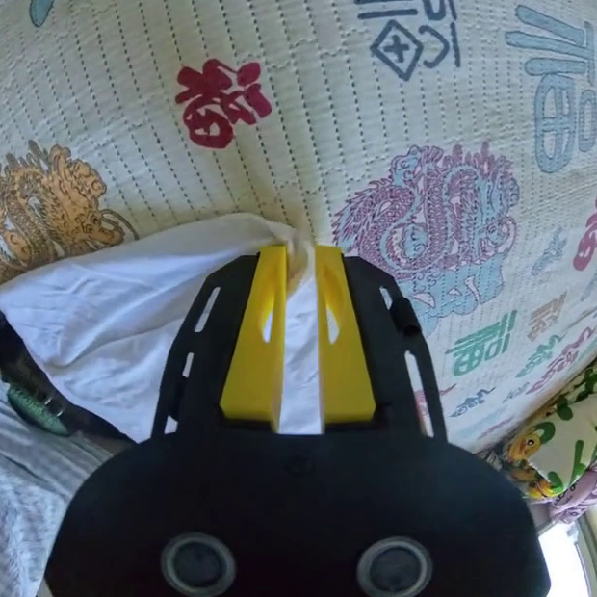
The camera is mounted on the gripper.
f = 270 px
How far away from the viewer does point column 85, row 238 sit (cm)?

About 12.1 centimetres

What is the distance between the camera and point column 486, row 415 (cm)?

About 40.1 centimetres

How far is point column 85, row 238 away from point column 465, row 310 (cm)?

About 27.2 centimetres

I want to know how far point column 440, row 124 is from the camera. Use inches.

About 4.2 inches

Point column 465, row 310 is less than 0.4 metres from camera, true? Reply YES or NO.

YES

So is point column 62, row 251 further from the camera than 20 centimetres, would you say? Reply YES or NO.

NO

